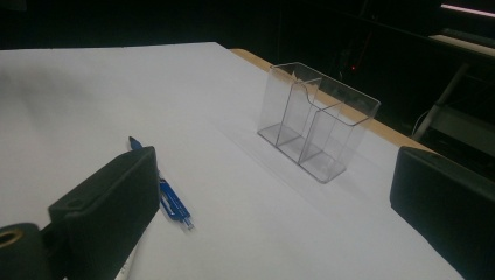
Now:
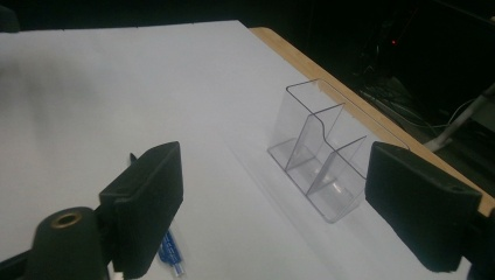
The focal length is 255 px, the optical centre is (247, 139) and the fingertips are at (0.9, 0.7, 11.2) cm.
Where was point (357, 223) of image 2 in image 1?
[347, 182]
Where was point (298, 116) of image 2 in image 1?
[280, 101]
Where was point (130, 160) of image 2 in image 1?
[129, 143]
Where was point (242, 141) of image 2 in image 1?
[232, 128]
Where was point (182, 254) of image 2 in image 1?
[189, 211]
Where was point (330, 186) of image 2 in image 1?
[318, 155]
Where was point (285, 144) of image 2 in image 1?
[272, 127]
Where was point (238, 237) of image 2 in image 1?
[240, 198]
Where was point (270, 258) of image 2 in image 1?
[273, 212]
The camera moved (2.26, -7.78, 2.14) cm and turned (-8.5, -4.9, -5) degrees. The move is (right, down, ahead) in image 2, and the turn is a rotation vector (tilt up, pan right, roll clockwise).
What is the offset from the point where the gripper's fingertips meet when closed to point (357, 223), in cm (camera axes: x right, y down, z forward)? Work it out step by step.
Same point in image 1: (347, 182)
Lens distortion: small
With the camera's turn undone = (347, 182) rotated by (8.5, 4.9, 5) degrees = (369, 154)
Disparity in y = 154 - 223 = -69 px
Pixels from centre = 154 - 139 = 15 px
Depth = (focal length * move down - pixels from centre * move ahead) / disparity = (255 * (-7.78) - 15 * 2.14) / (-69) = (-1983.9 - 32.1) / (-69) = -2016 / (-69) = 29.2 cm
Right of the camera = (x - centre x) * depth / focal length = (357 - 247) * 29.2 / 255 = 12.6 cm
Down from the camera = (y - centre y) * depth / focal length = (223 - 139) * 29.2 / 255 = 9.6 cm
From the fingertips = (right, down, depth) - fingertips = (12.6, 9.6, 29.2) - (0.9, 0.7, 11.2) = (11.7, 8.9, 18.0) cm
Would closing now pinch that exact spot? no
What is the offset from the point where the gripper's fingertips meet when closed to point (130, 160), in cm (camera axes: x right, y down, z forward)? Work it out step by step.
Same point in image 1: (129, 143)
Lens distortion: small
With the camera's turn undone = (129, 143) rotated by (8.5, 4.9, 5) degrees = (155, 96)
Disparity in y = 96 - 160 = -64 px
Pixels from centre = 96 - 139 = -43 px
Depth = (focal length * move down - pixels from centre * move ahead) / disparity = (255 * (-7.78) - (-43) * 2.14) / (-64) = (-1983.9 - (-92.02)) / (-64) = -1891.88 / (-64) = 29.6 cm
Right of the camera = (x - centre x) * depth / focal length = (130 - 247) * 29.6 / 255 = -13.6 cm
Down from the camera = (y - centre y) * depth / focal length = (160 - 139) * 29.6 / 255 = 2.4 cm
From the fingertips = (right, down, depth) - fingertips = (-13.6, 2.4, 29.6) - (0.9, 0.7, 11.2) = (-14.5, 1.7, 18.4) cm
Would closing now pinch that exact spot? no
